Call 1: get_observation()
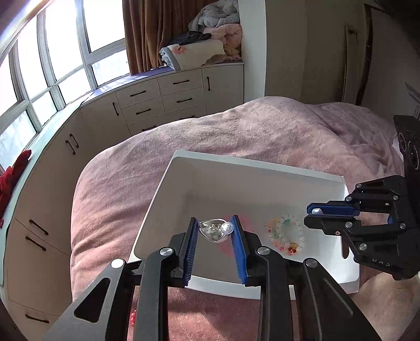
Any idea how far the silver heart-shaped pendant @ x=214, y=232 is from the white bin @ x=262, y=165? About 13.9cm apart.
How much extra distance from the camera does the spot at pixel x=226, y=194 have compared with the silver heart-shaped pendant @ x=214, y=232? It's 16.9cm deeper.
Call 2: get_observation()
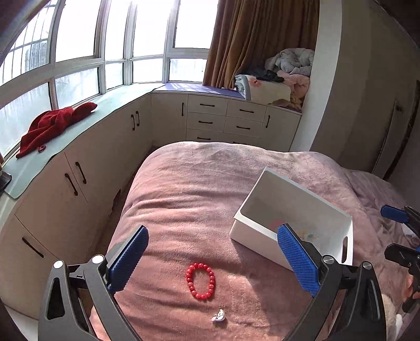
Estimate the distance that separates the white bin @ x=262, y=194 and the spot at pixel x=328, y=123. They're about 111.9cm apart.
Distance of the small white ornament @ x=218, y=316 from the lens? Approximately 22.0cm.
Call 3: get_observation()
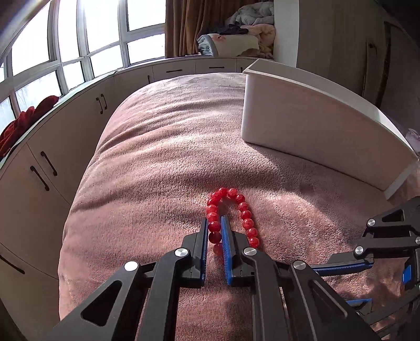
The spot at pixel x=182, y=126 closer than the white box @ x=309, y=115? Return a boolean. false
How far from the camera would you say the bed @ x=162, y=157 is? Close to 19.4cm.
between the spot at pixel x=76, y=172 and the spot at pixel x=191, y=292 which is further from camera The spot at pixel x=76, y=172 is further.
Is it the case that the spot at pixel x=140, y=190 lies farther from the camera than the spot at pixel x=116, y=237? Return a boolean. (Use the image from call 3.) true
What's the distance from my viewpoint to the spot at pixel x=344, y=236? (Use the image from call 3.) 12.1cm, roughly.
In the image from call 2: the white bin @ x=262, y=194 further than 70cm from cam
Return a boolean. false
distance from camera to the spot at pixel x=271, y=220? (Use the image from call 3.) It's about 14.3cm away.
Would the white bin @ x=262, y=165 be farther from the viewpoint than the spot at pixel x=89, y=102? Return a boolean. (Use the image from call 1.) false
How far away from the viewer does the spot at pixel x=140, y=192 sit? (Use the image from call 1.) The spot at pixel x=140, y=192 sits about 31.3cm away.
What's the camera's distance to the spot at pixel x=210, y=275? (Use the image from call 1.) About 22.4cm from the camera.
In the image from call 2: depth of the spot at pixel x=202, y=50 Looks like 142.7cm.
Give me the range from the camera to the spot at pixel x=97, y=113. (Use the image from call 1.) Looks like 100.8cm.
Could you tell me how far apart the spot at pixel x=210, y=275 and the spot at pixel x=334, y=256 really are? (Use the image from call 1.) Best guess: 20.9cm.
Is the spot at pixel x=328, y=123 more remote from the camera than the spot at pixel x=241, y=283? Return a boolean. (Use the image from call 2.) true
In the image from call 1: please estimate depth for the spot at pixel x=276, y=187 Roughly 24.6cm from the viewpoint.
